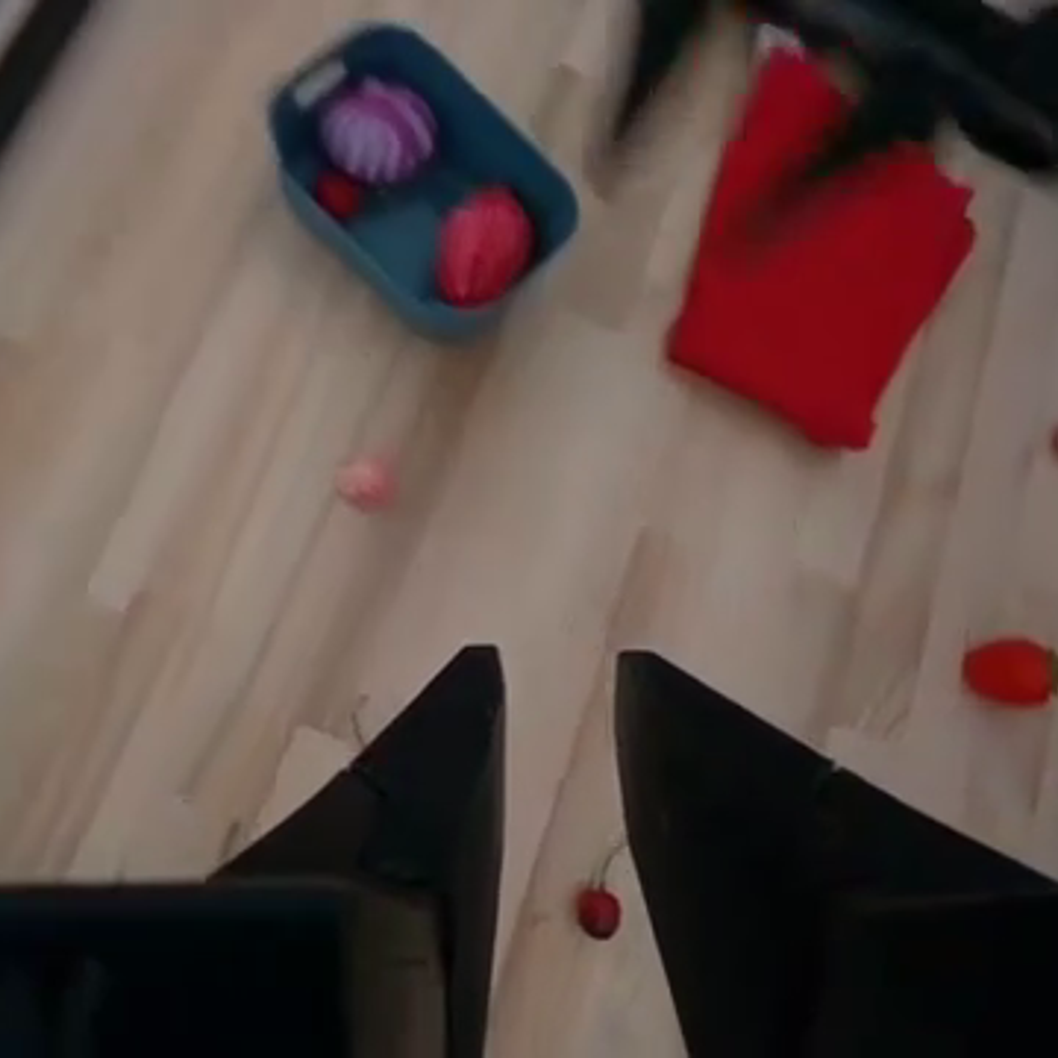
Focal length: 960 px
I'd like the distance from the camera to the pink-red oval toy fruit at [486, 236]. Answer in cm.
49.2 cm.
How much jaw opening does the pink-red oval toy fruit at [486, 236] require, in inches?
2.0 in.
